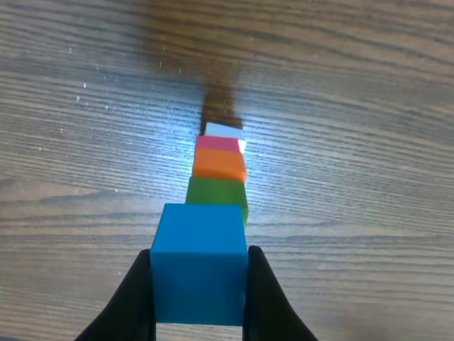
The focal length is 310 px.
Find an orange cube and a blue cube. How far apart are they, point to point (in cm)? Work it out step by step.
Orange cube: at (217, 164), depth ≈ 15.3 cm
Blue cube: at (200, 247), depth ≈ 8.6 cm
Offset across the image ≈ 2.7 cm
Depth offset = 15.3 − 8.6 = 6.7 cm
Total distance = √(offset across the image² + depth offset²) = √(2.7² + 6.7²) = 7.2 cm
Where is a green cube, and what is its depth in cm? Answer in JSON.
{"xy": [210, 190], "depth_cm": 13.8}
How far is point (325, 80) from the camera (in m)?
0.201
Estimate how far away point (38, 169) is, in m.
0.238
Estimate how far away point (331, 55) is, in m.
0.195
